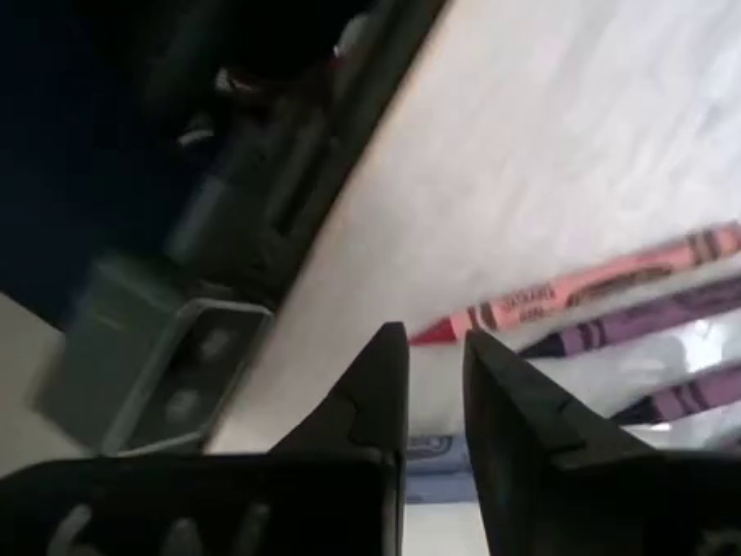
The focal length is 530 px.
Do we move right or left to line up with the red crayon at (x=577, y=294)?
right

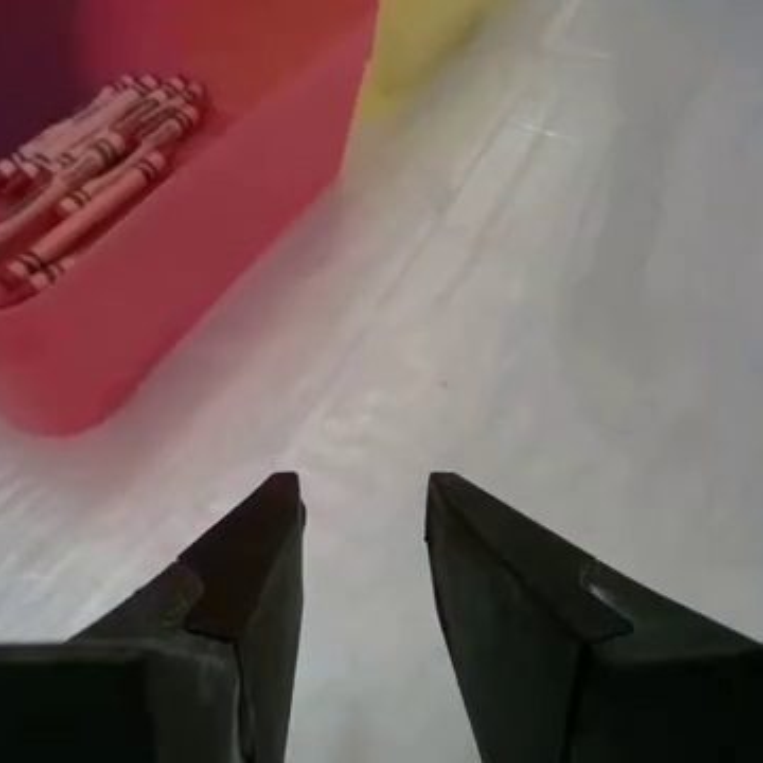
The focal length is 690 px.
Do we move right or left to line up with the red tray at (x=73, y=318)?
left

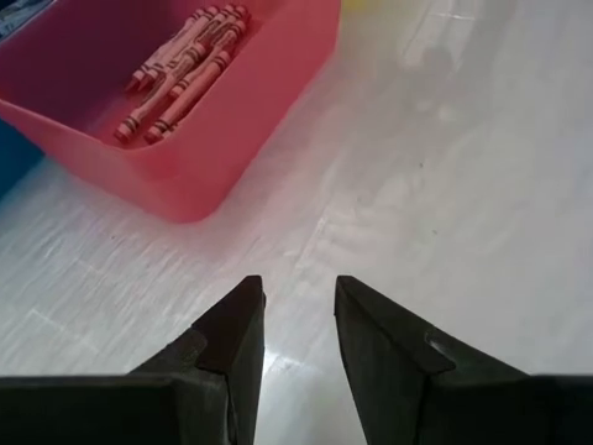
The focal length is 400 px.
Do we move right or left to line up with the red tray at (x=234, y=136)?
left

